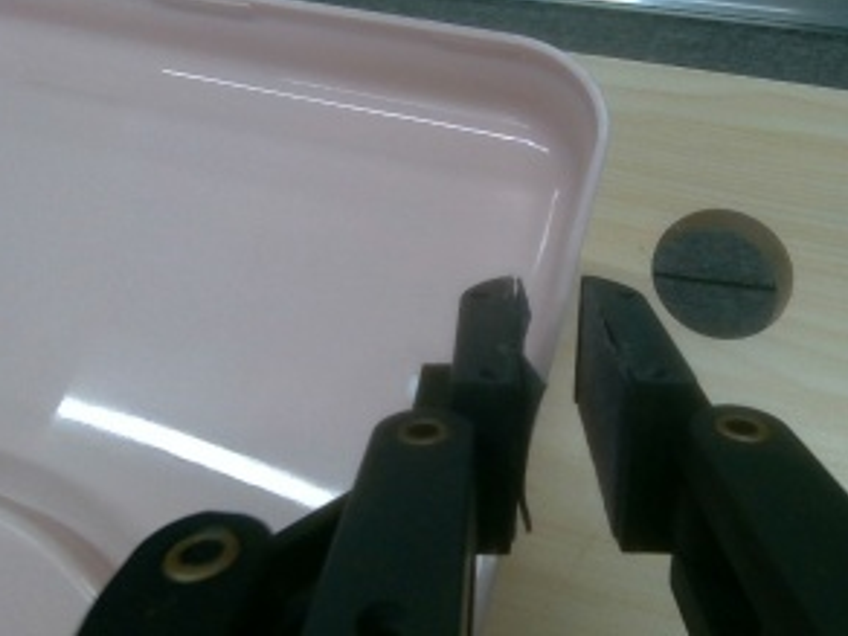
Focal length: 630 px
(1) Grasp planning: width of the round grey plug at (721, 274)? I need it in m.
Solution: roughly 0.049 m
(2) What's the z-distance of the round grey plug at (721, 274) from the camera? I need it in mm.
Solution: roughly 237 mm
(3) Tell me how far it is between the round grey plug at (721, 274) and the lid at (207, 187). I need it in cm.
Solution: roughly 18.0 cm
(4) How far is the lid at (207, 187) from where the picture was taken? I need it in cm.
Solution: roughly 18.6 cm
